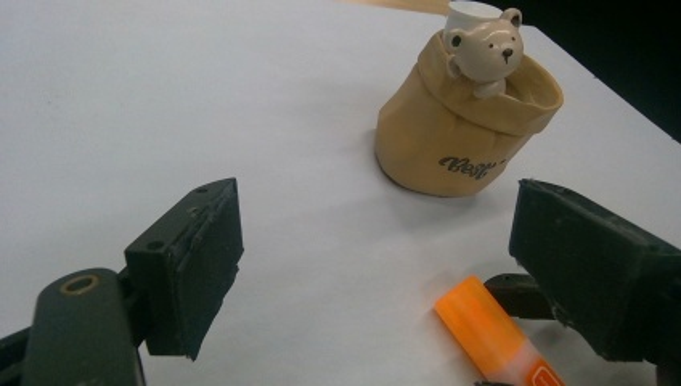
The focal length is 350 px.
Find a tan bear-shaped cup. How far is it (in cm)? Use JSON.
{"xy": [476, 100], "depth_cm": 16.7}
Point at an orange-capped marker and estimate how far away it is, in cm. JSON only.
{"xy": [506, 357], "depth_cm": 14.7}
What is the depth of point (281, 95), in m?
0.24
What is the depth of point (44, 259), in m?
0.13
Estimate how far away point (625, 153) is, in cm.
35.6
